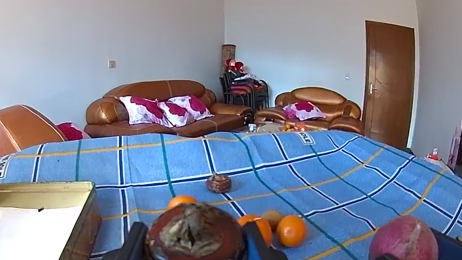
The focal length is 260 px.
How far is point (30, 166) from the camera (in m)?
0.385
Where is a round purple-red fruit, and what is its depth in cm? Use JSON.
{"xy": [403, 247], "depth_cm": 10.3}
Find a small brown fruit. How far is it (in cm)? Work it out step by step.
Position in the image: (218, 182)
Opposite edges: (205, 184), (231, 184)
Span in the image = 231 - 205 = 26 px
Real span ≈ 4.1 cm
Depth = focal length · real span / span in the image = 260 · 4.1 / 26 = 41.0 cm
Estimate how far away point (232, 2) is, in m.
4.112
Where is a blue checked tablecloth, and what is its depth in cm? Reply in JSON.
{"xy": [327, 179], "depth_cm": 43.2}
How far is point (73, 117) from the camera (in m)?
2.506
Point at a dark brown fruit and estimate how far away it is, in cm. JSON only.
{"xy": [194, 251], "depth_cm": 9.6}
